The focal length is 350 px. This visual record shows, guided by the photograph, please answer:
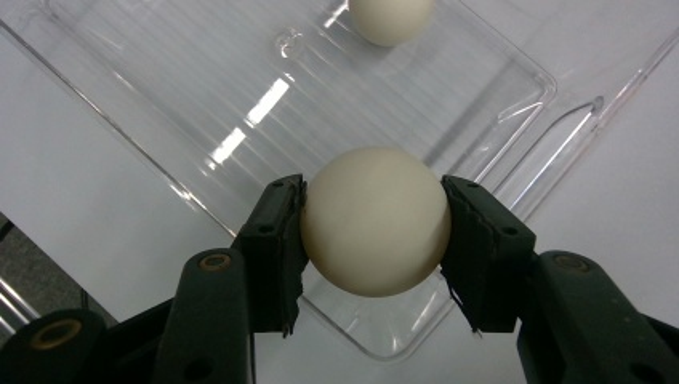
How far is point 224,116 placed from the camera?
19.2 cm

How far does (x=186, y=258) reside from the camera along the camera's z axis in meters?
0.191

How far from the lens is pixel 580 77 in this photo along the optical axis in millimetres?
185

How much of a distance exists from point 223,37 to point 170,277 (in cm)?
13.7

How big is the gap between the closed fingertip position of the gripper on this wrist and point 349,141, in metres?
0.083

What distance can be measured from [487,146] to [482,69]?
42 mm

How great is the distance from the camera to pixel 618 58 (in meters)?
0.185

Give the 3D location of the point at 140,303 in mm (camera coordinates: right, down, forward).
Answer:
(-111, 62, 192)

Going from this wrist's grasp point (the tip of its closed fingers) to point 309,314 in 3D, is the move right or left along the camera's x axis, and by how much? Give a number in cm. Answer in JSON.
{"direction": "left", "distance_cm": 2.6}

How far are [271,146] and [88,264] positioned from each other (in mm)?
122

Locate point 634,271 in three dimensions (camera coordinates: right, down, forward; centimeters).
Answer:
(15.7, 4.2, 18.3)

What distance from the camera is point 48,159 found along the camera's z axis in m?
0.195

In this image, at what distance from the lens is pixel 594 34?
186 mm

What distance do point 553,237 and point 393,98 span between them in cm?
11.4

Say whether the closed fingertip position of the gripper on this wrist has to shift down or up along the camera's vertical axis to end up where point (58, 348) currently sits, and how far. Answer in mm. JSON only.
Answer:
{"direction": "down", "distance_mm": 16}

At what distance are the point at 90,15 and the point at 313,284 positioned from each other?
19.7cm

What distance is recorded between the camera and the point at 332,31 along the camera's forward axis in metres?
0.190

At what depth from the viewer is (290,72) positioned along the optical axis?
0.626 feet

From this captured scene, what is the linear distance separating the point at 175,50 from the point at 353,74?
10.1cm

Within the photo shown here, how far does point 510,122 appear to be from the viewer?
0.186 metres

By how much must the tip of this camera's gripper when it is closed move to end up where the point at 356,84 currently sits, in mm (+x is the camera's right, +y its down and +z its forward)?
(-1, -66, 76)

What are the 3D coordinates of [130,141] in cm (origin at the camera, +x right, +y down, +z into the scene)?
(-11.7, -2.8, 19.4)
